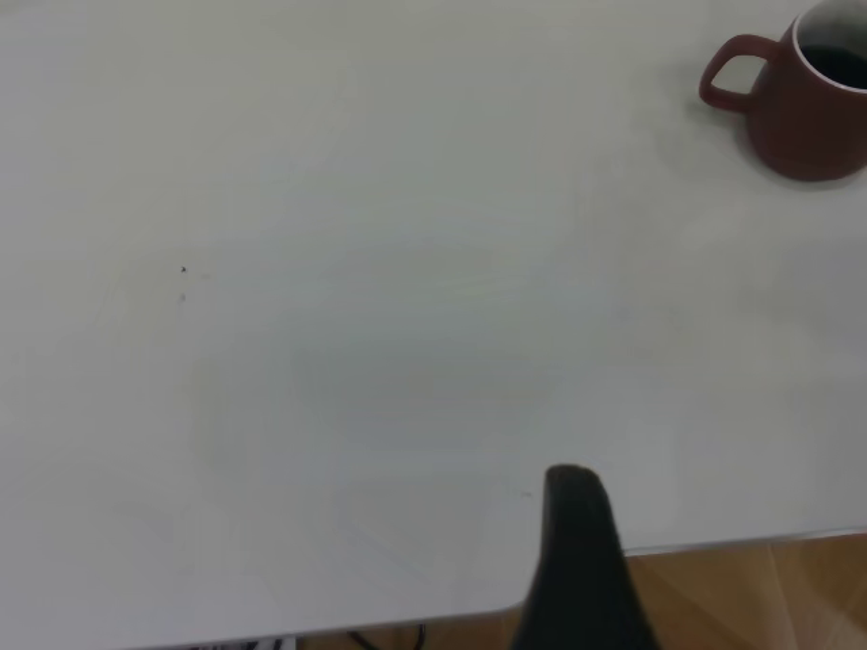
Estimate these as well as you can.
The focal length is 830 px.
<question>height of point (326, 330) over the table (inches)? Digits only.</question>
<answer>0.0</answer>
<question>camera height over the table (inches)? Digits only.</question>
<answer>18.5</answer>
